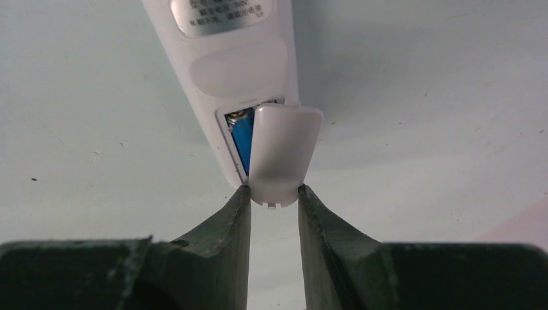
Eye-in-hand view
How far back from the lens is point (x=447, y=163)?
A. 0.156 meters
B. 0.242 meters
B
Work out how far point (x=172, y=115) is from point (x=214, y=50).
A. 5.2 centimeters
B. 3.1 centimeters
A
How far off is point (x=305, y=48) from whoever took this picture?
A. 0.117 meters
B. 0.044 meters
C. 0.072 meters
A
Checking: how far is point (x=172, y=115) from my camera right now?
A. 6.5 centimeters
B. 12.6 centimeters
B
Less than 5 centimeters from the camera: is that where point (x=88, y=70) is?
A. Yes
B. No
B
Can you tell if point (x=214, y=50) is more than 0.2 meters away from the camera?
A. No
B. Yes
A
